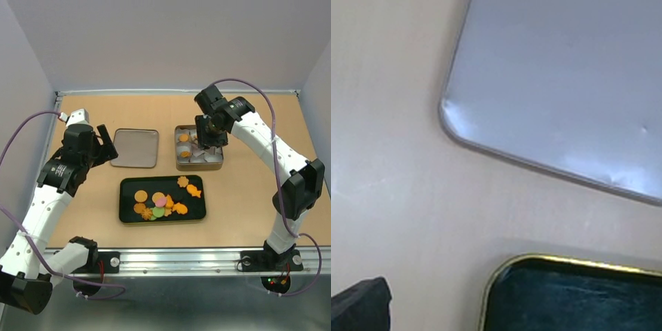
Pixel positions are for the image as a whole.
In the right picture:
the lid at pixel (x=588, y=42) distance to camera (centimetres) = 40
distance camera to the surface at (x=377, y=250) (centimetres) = 36
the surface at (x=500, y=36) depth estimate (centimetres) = 39
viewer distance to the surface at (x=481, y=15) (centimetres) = 39
